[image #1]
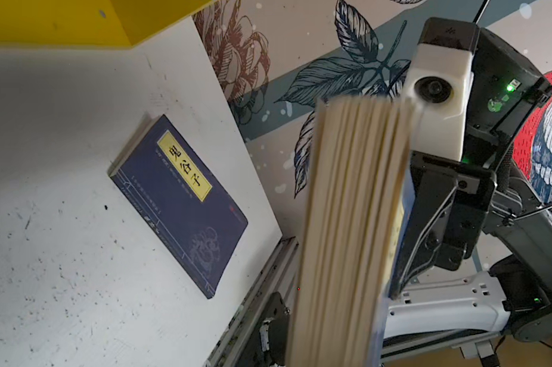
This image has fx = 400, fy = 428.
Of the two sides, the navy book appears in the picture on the left.
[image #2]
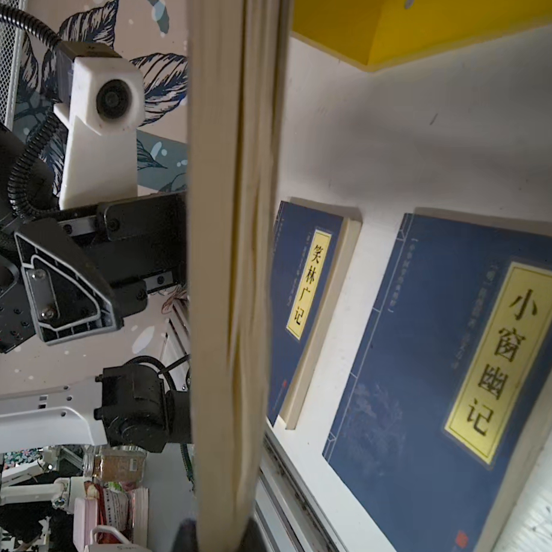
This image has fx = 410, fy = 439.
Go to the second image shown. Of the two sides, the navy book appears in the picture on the right.
